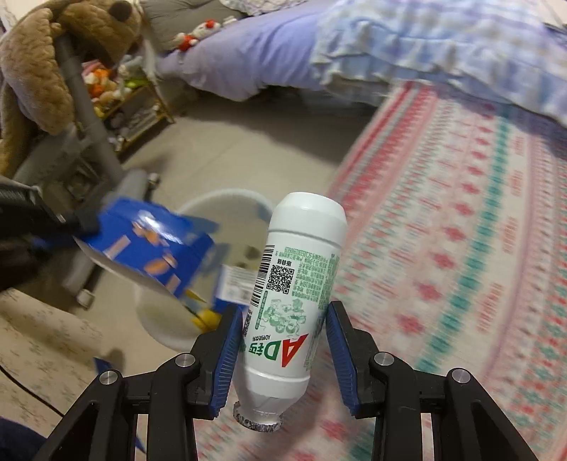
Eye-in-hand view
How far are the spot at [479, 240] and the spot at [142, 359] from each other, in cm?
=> About 72.3 centimeters.
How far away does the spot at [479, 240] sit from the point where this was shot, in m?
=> About 0.156 meters.
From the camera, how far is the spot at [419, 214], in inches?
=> About 7.5 inches.
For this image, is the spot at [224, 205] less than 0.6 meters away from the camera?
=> Yep.
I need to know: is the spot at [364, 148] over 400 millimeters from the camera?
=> Nope.
